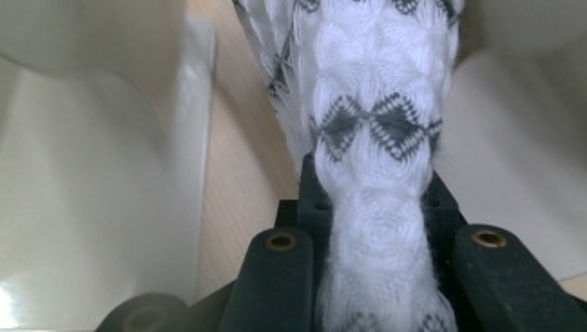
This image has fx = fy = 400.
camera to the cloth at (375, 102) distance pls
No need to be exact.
8 cm.
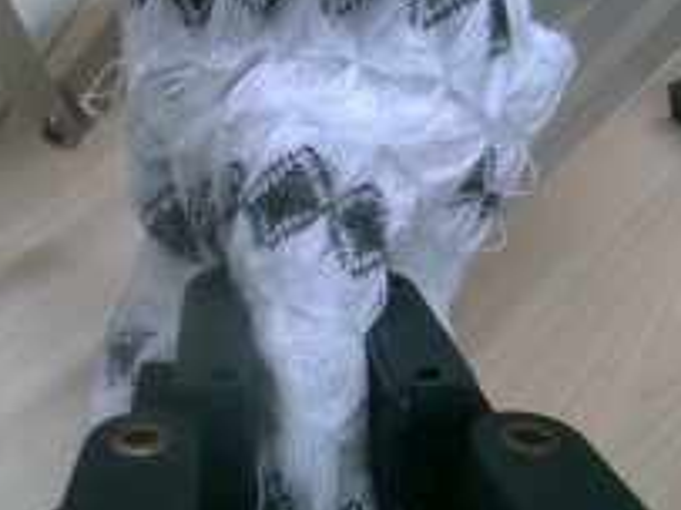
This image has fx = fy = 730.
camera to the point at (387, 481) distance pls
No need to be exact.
8 cm.
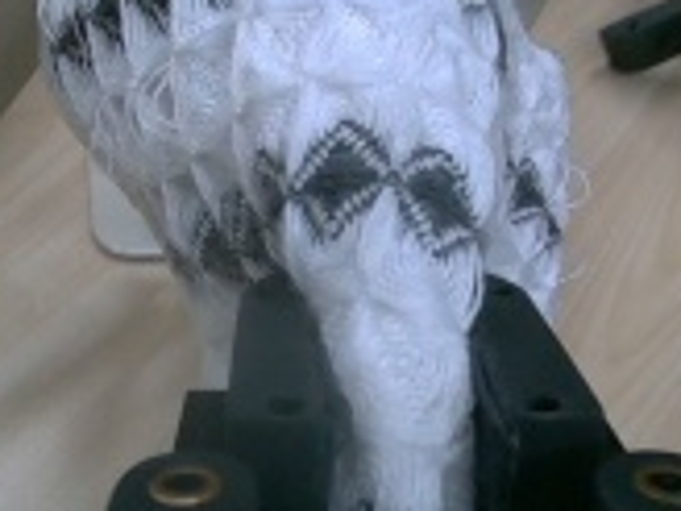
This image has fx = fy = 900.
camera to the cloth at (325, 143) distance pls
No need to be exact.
9 cm.
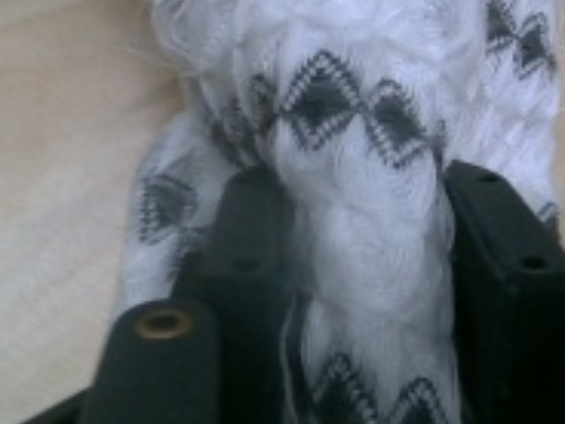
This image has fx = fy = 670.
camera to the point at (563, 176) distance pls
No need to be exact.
14 cm.
